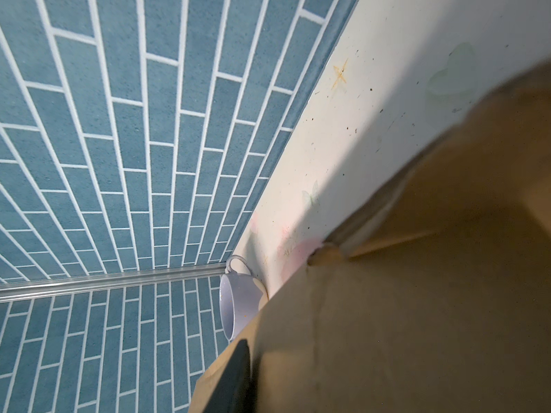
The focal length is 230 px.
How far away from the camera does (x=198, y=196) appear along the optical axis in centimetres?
51.0

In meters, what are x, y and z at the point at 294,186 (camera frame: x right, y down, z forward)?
(0.032, -0.030, 0.384)

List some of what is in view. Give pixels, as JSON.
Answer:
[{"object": "raised cardboard", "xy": [443, 304]}]

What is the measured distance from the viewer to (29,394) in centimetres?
52.0

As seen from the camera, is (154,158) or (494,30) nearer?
(494,30)

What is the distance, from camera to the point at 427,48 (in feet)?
0.65

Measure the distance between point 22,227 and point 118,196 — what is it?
19.7 cm

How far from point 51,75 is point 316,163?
0.33m

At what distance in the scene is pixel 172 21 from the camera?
0.866ft

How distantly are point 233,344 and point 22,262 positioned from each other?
730 mm

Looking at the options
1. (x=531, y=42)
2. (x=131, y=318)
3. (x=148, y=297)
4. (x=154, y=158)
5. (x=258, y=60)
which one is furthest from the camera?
(x=148, y=297)

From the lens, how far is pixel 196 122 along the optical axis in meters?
0.37

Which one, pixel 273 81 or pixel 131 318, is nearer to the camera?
pixel 273 81

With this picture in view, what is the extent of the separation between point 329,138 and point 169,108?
0.23 meters

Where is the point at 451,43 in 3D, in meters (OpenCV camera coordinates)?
(0.134, -0.117, 0.183)

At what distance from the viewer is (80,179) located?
396 mm

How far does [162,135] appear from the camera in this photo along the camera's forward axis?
371 mm

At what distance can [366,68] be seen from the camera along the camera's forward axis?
258 millimetres
